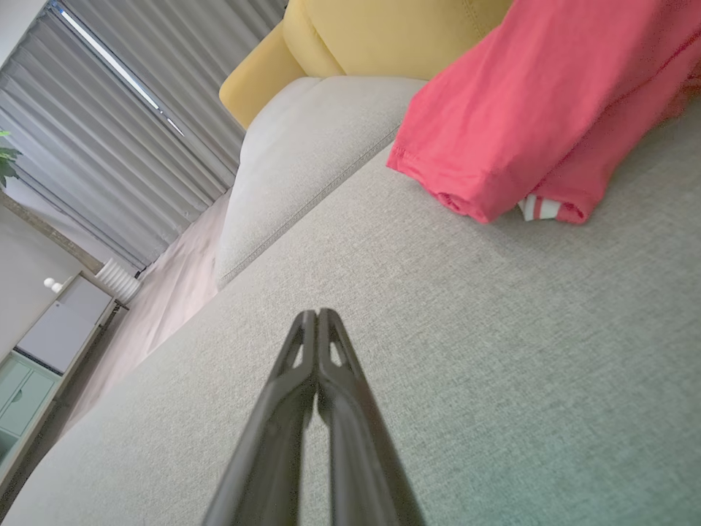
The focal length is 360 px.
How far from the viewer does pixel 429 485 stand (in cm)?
14.5

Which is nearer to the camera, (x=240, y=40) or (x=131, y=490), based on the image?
(x=131, y=490)

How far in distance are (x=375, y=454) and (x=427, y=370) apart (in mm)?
126

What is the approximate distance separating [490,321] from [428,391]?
45 mm

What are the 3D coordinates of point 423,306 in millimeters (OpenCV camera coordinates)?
(41, 25, 207)

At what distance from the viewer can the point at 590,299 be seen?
16.1 cm

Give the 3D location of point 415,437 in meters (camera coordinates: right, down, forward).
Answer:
(0.029, 0.079, 0.161)

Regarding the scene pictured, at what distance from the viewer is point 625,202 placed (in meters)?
0.182

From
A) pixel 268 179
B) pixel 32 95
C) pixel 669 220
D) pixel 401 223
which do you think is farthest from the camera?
pixel 32 95

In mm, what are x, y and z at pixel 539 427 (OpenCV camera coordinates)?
(72, 63, 139)

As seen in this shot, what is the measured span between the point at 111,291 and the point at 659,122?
3.418m

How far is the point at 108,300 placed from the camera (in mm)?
2727

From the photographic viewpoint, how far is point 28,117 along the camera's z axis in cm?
298.9

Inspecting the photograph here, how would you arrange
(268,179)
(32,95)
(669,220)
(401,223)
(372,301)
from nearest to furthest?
(669,220) < (372,301) < (401,223) < (268,179) < (32,95)

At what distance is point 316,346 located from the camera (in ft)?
0.288

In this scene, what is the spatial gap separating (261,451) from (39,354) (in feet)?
8.872

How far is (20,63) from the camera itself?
2816mm

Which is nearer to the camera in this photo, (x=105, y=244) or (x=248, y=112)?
(x=248, y=112)

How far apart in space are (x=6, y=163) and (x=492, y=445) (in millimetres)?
3672

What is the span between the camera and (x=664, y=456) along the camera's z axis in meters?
0.116

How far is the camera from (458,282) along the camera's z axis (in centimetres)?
20.6

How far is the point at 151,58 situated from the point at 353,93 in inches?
121.57
